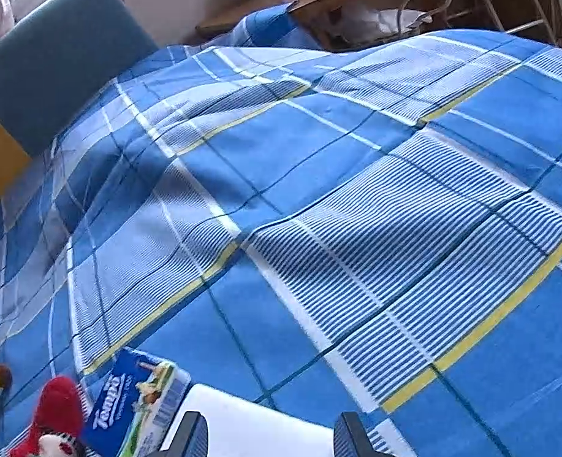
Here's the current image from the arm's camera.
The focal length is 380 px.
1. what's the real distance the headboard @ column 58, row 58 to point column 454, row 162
As the crow flies, the headboard @ column 58, row 58 to point column 454, row 162 is 32.6 inches.
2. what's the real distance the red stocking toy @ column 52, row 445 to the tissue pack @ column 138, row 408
As the crow flies, the red stocking toy @ column 52, row 445 to the tissue pack @ column 138, row 408 is 3.4 inches.
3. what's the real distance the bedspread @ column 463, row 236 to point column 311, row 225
As the crow flies, the bedspread @ column 463, row 236 to point column 311, row 225 is 4.0 inches.
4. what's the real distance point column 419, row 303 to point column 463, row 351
As the crow flies, point column 419, row 303 to point column 463, row 351 is 1.5 inches.
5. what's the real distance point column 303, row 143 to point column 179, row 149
As the crow flies, point column 303, row 143 to point column 179, row 149 is 5.2 inches.
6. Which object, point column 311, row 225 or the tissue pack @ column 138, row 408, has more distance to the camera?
Between point column 311, row 225 and the tissue pack @ column 138, row 408, the greater distance from the camera belongs to point column 311, row 225.
